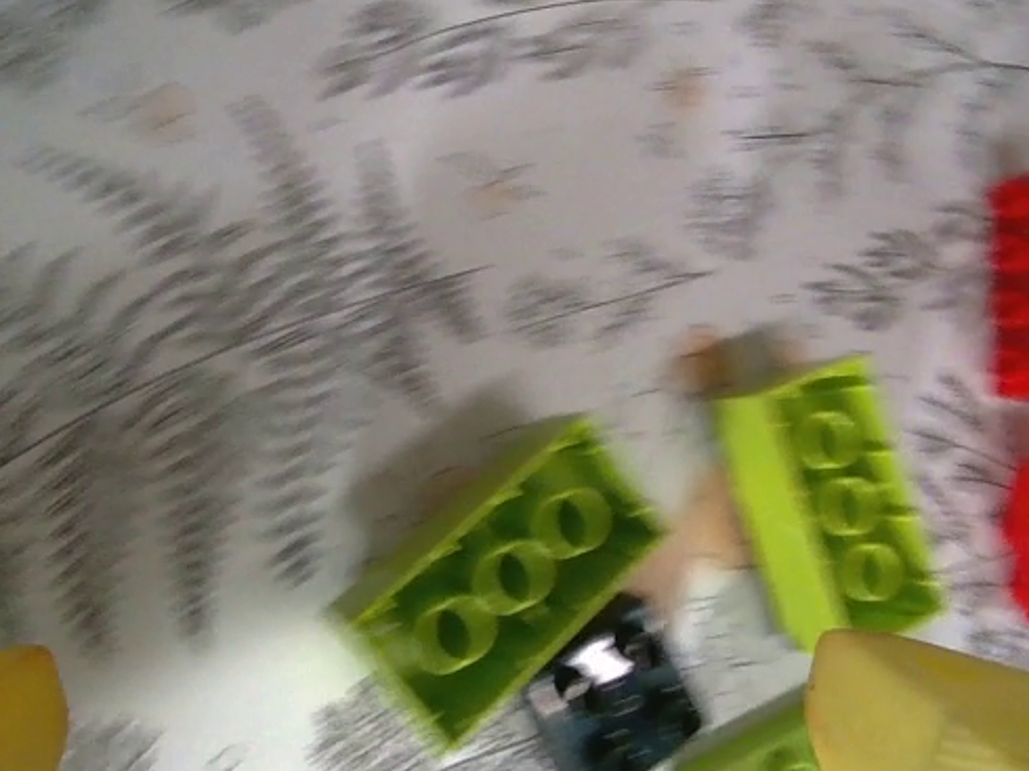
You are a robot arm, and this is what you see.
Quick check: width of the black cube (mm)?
32
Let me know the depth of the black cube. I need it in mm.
164
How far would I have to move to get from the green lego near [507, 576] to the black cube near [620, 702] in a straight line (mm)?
35
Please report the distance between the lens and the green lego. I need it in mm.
161
